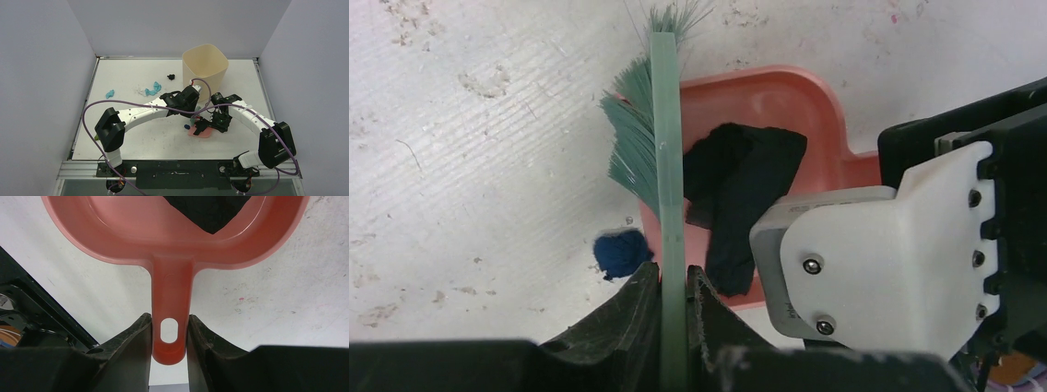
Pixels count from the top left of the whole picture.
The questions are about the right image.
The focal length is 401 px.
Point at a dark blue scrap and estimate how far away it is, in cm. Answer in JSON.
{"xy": [621, 253], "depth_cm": 25.3}
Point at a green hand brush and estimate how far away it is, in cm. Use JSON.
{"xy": [669, 175], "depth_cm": 12.1}
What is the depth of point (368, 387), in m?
0.03
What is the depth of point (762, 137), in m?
0.23
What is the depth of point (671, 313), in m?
0.11
